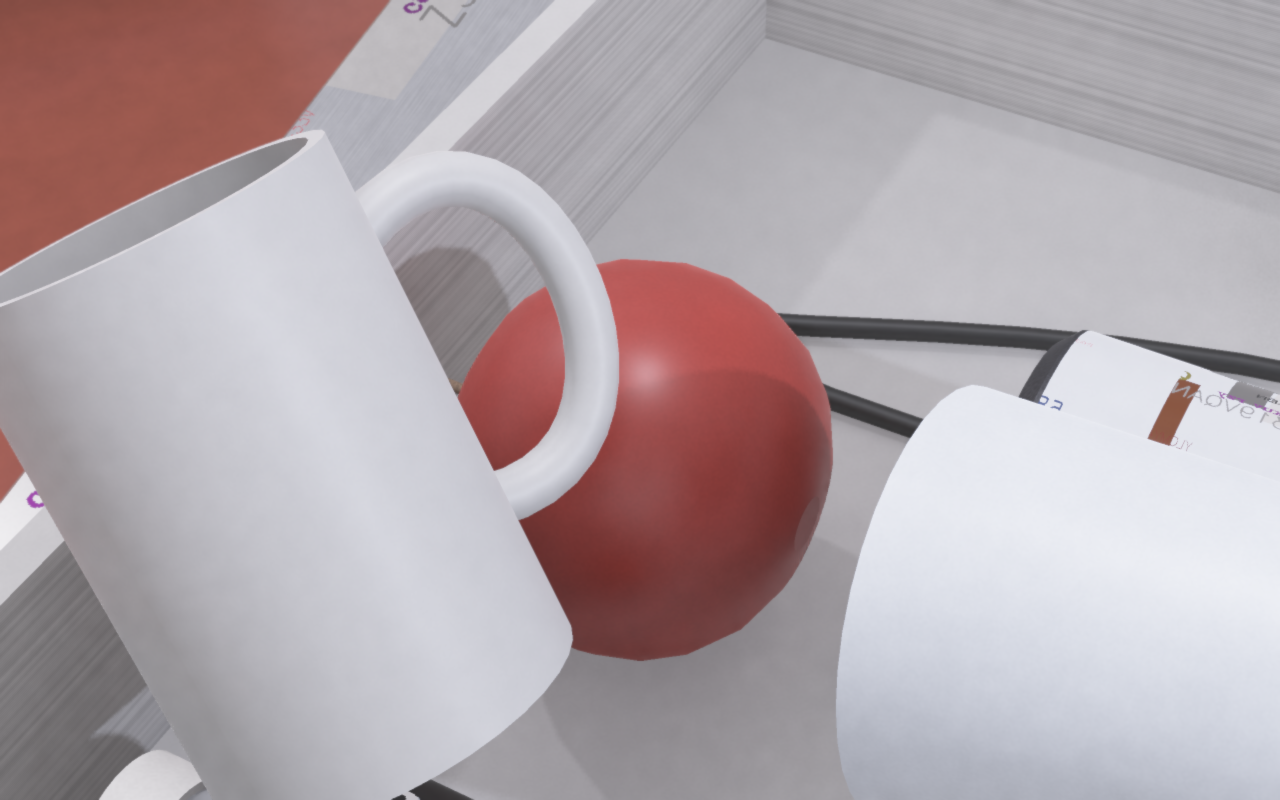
Which is at less depth: the point at 509,72 or the mug seen at 300,465? Answer: the mug seen at 300,465
Determine the distance from the mug seen at 300,465 to the point at 1270,455. Answer: 18.6 cm
Tell me if the point at 1130,603 is farther away than the point at 1270,455. True or false? Answer: false
The point at 522,411 or the point at 1271,534: which one is nearer the camera? Answer: the point at 1271,534
What's the range from the camera to the point at 392,647? Answer: 32.8 cm
Tell me the distance between the camera and the point at 265,539. Answer: 32.0 cm
